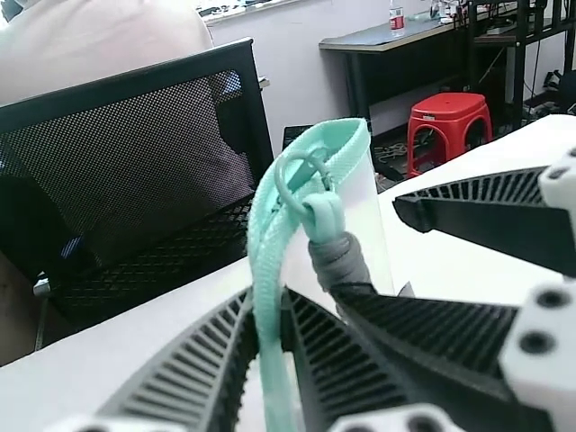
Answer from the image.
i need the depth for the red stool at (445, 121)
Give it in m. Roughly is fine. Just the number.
1.80

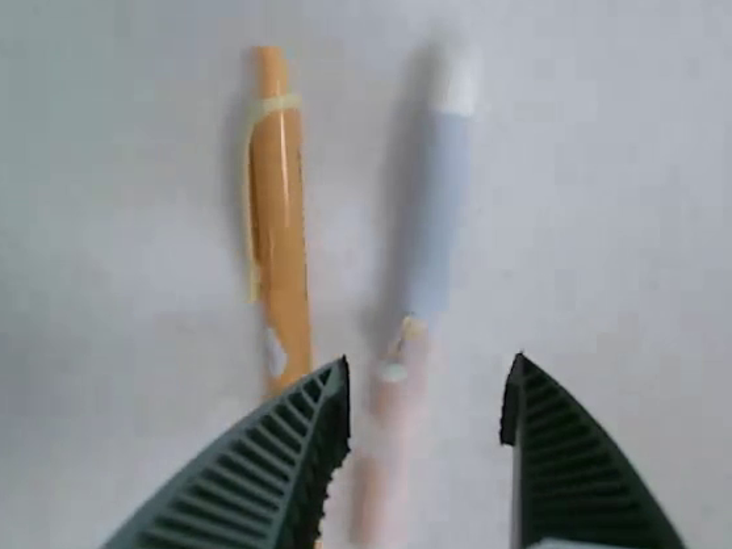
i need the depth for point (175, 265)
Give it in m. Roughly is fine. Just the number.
0.15

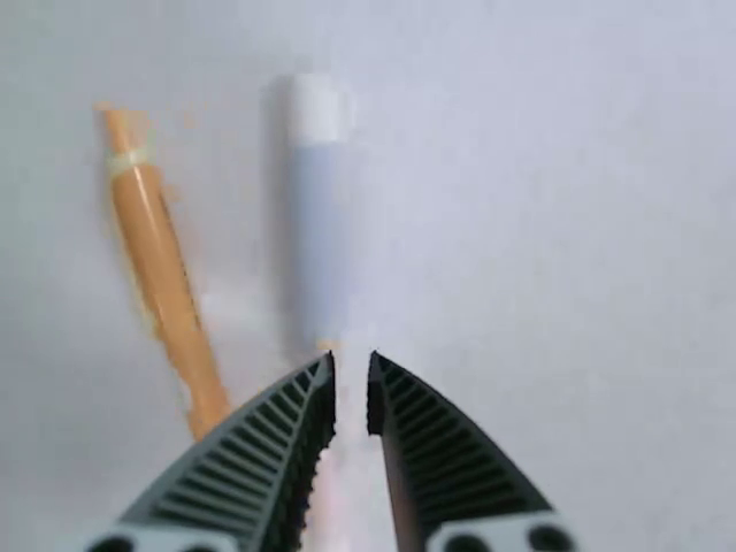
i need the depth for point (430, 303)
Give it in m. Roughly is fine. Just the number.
0.15

